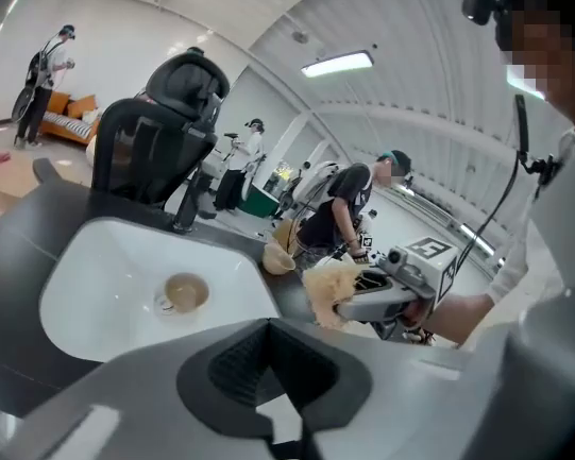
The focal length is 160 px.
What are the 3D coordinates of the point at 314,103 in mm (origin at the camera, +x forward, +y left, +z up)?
(3071, -641, 2762)

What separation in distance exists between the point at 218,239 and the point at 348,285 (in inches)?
14.69

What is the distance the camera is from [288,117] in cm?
336.2

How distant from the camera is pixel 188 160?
0.601 meters

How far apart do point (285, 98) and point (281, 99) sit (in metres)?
0.105

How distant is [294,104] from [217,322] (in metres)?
4.129

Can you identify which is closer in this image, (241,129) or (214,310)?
(214,310)

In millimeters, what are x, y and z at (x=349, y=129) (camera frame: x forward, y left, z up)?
(3240, -1402, 2238)

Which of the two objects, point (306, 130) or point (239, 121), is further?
point (306, 130)

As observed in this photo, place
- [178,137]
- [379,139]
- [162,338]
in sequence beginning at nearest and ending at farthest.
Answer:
1. [162,338]
2. [178,137]
3. [379,139]

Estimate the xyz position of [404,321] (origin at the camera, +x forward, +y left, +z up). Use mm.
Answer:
(161, -147, -108)

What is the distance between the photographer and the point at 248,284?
359 mm

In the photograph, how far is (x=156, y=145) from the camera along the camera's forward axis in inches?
14.62

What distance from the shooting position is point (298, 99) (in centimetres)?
305.6

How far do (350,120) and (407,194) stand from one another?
219.5cm

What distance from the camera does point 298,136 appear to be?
3.717 metres

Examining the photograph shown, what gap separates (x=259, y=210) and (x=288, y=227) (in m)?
0.951

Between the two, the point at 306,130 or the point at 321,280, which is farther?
the point at 306,130

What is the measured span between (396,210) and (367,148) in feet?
5.604

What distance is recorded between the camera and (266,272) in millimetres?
438

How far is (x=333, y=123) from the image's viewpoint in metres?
3.424

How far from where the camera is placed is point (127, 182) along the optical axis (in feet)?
1.184

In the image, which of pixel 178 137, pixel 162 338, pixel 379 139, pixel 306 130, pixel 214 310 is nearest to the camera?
pixel 162 338
